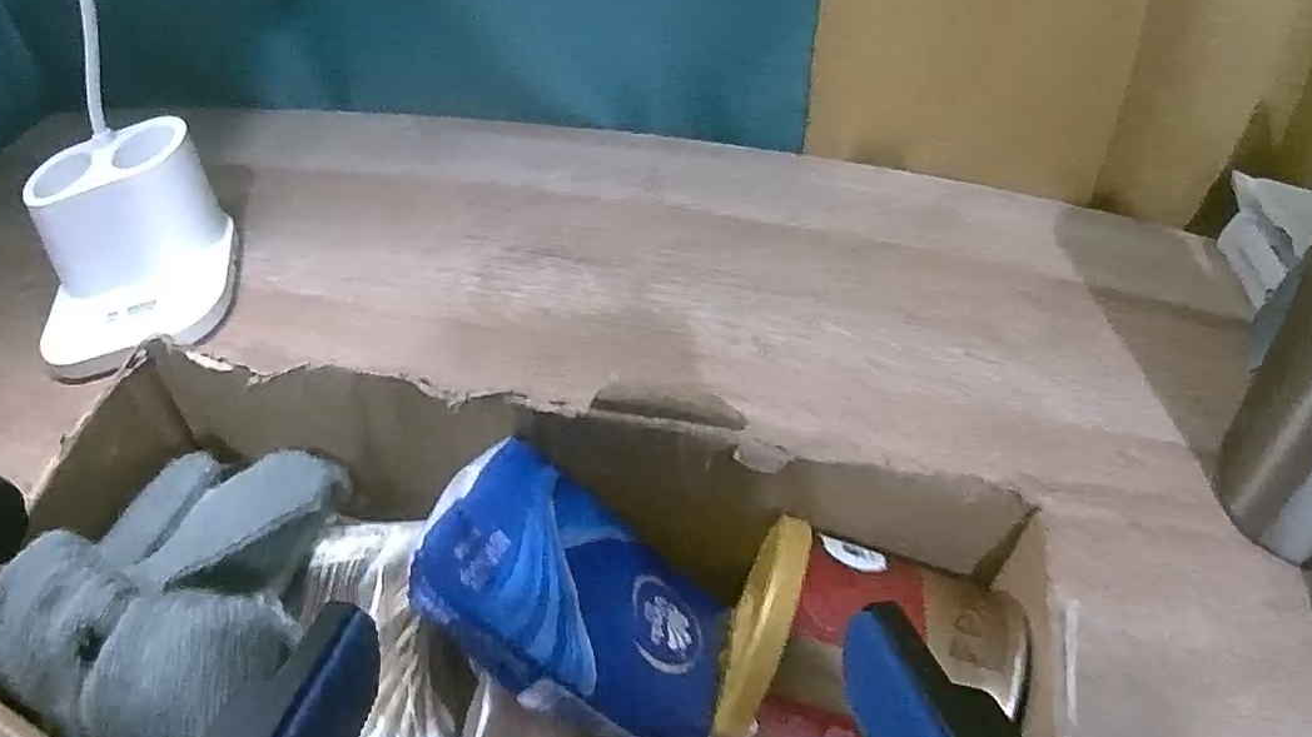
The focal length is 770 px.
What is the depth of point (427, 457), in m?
0.20
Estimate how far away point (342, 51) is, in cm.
40.2
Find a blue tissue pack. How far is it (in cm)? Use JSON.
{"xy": [527, 569], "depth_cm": 15.4}
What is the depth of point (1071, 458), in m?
0.25
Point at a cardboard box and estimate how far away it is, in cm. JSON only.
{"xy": [700, 491], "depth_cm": 18.5}
